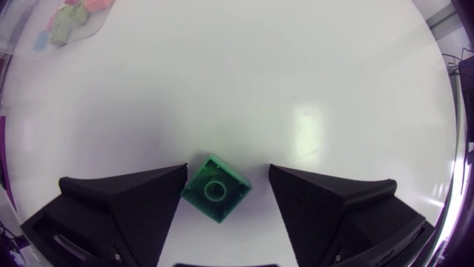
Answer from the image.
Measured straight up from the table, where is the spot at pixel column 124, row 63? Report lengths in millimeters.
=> 0 millimeters
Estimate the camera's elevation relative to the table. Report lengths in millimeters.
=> 120 millimeters
